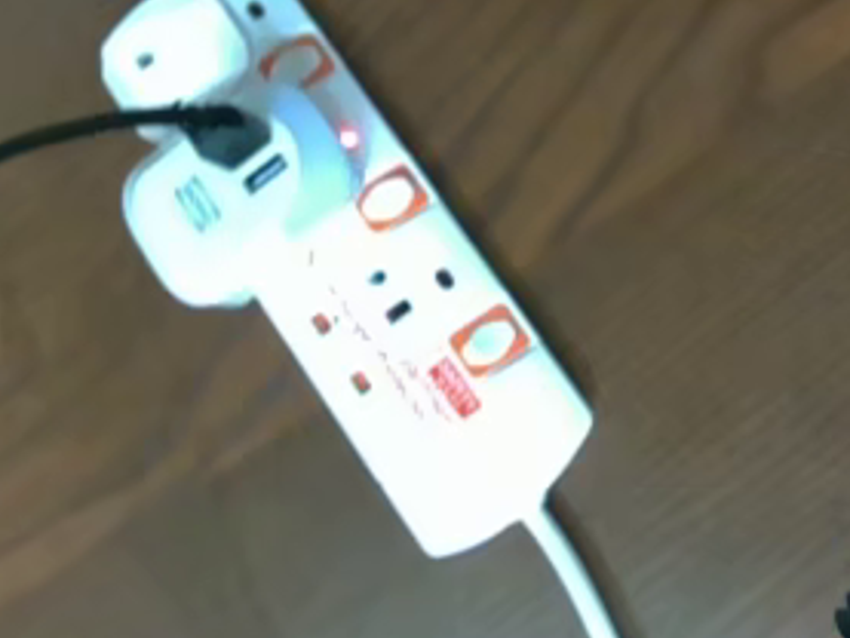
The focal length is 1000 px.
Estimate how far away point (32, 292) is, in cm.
36.5
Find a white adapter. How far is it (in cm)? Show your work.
Pixel: (317, 231)
Endpoints: (135, 6), (507, 525)
Size in the image = √((507 - 135)² + (525 - 6)²) = 639 px
Actual size ≈ 20.5 cm
Depth = focal length · actual size / size in the image = 1000 · 20.5 / 639 = 32.1 cm
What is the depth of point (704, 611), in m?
0.303
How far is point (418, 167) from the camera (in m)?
0.333
